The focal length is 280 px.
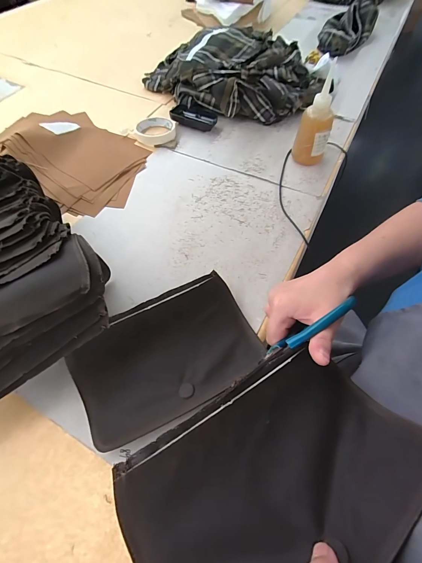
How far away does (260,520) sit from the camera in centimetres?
20.3

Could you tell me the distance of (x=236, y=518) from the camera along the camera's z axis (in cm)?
20.3

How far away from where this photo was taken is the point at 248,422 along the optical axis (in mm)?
244

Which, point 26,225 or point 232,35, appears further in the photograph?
point 232,35

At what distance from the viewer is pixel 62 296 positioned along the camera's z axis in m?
0.29

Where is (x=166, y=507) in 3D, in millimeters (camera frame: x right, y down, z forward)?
(-32, 162, 203)

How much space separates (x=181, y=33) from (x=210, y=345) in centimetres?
108.8

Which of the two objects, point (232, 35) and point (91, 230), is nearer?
point (91, 230)

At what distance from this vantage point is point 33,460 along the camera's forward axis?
0.31 m

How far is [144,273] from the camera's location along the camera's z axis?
17.78 inches

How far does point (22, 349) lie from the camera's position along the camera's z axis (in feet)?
0.98

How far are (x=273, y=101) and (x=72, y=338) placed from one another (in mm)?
649

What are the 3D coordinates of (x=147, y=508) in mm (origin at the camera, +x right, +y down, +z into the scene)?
(-45, 162, 202)

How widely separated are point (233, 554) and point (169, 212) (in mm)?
461

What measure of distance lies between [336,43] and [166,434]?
115.7cm

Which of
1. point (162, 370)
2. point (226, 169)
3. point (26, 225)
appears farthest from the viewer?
point (226, 169)

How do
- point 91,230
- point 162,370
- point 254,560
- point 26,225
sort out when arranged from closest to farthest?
1. point 254,560
2. point 26,225
3. point 162,370
4. point 91,230

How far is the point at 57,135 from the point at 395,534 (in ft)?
2.38

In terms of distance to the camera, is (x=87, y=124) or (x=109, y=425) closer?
(x=109, y=425)

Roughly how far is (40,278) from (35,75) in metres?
0.78

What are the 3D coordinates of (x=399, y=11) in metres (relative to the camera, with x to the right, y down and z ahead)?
(0.782, -1.121, 1.177)

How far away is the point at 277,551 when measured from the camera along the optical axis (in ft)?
0.63

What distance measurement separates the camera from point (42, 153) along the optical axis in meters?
0.53
